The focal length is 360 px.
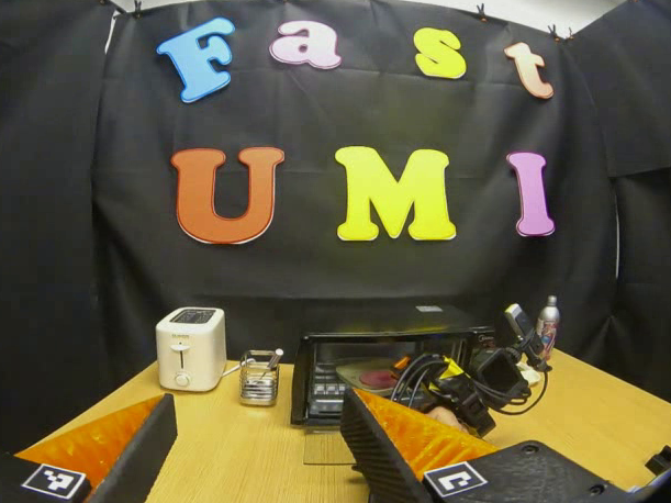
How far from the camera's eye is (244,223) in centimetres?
86.6

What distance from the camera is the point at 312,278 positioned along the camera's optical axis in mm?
869

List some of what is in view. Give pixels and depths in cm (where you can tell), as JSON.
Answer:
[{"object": "white toaster", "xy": [190, 348], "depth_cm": 57.1}, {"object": "oven", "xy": [381, 360]}]

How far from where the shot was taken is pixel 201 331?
0.576 m

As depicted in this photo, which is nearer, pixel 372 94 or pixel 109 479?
pixel 109 479

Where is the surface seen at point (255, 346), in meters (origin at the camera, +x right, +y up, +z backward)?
(-0.195, -0.275, -0.843)

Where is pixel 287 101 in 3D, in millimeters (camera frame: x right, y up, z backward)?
(-119, 482, -906)

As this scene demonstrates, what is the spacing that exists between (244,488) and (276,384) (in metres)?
0.262

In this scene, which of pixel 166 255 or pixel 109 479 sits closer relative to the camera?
pixel 109 479

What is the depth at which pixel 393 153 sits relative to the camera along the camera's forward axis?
36.58 inches

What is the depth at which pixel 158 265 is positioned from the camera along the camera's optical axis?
32.67 inches

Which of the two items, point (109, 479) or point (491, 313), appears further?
point (491, 313)

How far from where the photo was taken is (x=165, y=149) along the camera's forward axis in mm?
847

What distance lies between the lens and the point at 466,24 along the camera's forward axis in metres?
0.979

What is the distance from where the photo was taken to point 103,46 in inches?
28.82

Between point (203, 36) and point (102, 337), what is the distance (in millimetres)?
1096

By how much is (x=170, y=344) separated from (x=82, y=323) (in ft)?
1.243

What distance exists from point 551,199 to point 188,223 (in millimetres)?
1067
